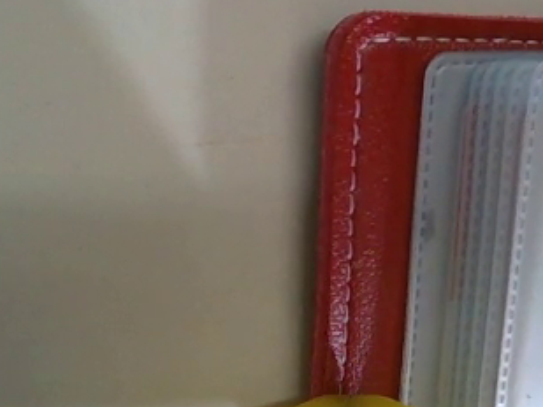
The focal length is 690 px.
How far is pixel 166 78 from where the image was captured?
76mm

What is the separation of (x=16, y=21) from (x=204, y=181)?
1.02 inches

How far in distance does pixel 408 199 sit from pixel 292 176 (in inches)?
0.58

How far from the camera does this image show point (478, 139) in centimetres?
8.3

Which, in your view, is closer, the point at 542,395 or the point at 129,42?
the point at 129,42

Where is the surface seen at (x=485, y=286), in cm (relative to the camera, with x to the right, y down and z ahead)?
(2.8, 1.1, 8.7)

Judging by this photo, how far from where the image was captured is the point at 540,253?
87 mm

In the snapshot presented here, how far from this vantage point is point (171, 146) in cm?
7.9

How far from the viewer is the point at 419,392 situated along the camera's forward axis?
0.301 ft

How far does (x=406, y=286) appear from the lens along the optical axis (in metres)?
0.088

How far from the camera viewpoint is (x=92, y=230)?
78 millimetres

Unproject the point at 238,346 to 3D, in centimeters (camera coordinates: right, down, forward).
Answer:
(-0.4, 1.8, 8.9)

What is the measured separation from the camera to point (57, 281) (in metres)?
0.078

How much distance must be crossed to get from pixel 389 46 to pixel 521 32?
0.81 inches

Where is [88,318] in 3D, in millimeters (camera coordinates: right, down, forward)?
(-20, 13, 80)

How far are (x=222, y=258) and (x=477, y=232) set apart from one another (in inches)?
1.25

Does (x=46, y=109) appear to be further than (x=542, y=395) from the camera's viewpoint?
No

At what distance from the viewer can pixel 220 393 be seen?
0.090 meters

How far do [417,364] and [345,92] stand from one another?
0.123ft
